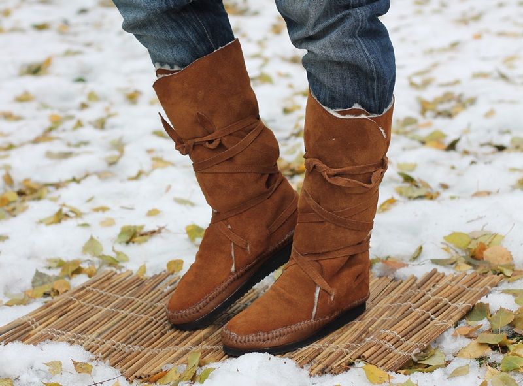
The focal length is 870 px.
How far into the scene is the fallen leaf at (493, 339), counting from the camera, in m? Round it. ~1.15 m
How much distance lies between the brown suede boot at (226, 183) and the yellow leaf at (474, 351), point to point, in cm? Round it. ~42 cm
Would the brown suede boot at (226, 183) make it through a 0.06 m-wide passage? no
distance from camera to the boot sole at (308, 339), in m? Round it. ~1.23 m
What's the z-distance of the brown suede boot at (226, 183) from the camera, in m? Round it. ~1.27 m
